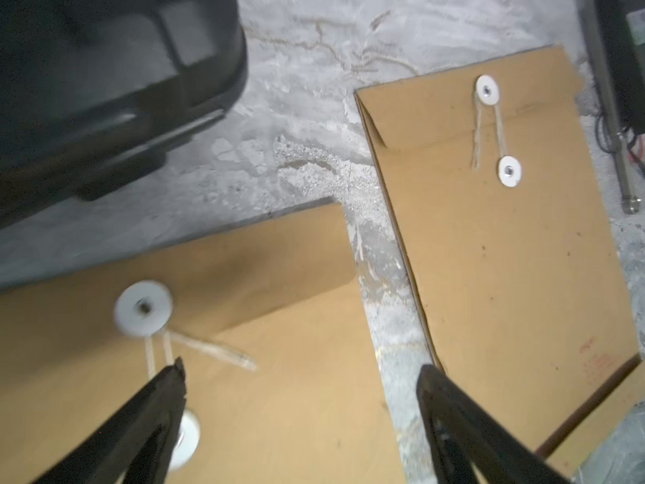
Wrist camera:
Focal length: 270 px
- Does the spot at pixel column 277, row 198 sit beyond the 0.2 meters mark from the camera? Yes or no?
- no
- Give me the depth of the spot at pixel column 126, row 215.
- Approximately 12.6 centimeters.
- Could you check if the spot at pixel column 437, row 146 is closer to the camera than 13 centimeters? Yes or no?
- no
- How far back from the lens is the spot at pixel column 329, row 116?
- Depth: 17.3 centimeters.
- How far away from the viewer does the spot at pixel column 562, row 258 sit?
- I'd say 27.1 centimeters.
